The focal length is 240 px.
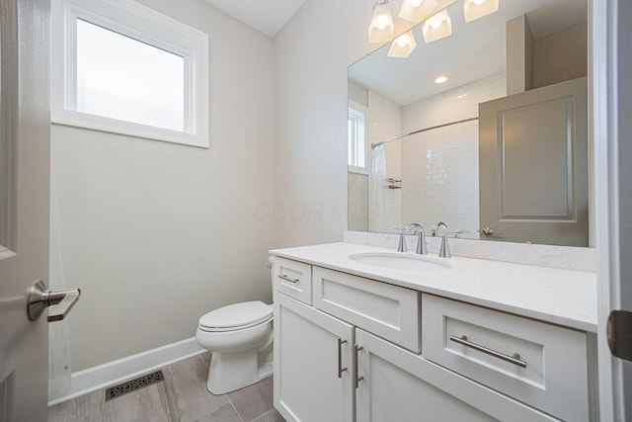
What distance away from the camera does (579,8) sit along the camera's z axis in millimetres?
797

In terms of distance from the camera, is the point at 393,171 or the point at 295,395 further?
the point at 393,171

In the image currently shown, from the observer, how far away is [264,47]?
85.0 inches

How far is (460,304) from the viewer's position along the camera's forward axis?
57cm

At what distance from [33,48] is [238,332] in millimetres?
1363

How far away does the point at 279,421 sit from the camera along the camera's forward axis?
1.21 meters

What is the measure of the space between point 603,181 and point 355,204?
123 centimetres

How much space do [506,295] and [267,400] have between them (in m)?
1.37

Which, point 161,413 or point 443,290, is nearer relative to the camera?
point 443,290

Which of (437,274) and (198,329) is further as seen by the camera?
(198,329)

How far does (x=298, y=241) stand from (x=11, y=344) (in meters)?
1.60

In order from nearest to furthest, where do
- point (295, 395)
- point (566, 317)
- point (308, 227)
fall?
point (566, 317)
point (295, 395)
point (308, 227)

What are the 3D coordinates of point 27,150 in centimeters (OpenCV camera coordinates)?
(-46, -10, 39)

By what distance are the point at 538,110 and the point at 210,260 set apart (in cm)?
203

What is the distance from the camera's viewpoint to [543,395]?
18.1 inches

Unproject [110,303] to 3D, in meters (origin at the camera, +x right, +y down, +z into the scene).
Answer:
(-1.27, 0.57, 1.49)

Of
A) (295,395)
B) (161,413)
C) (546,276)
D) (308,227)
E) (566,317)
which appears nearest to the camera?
(566,317)

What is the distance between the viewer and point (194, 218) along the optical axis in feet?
5.88

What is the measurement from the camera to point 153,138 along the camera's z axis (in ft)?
5.34

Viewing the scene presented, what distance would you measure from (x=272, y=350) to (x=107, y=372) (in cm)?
98

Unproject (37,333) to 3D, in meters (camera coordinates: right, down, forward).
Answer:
(-0.50, 0.22, 0.43)

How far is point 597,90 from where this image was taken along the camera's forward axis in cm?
29

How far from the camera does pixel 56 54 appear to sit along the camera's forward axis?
4.42 ft
